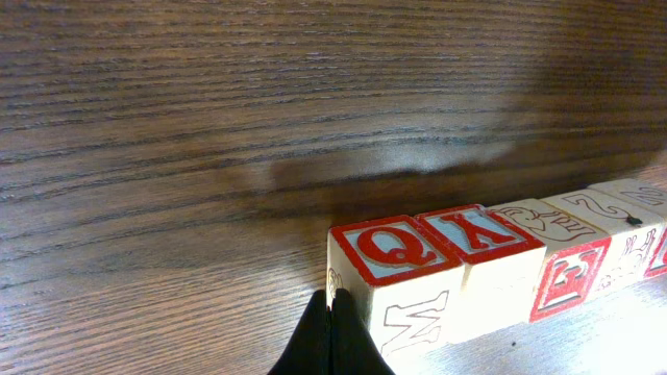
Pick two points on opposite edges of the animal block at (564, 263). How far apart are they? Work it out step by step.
True size ≈ 3.8 cm
Opposite edges: (542, 202), (579, 304)
Apparent size = sqrt((579 - 542)^2 + (304 - 202)^2) = 109 px
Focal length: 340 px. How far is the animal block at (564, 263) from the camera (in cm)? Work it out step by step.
Distance = focal length * true size / apparent size = 340 * 3.8 / 109 = 11.9 cm
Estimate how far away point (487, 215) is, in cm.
11.4
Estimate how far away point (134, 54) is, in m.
0.069
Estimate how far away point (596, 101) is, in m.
0.138
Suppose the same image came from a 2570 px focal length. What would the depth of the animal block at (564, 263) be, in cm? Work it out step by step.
Distance = focal length * true size / apparent size = 2570 * 3.8 / 109 = 89.6 cm
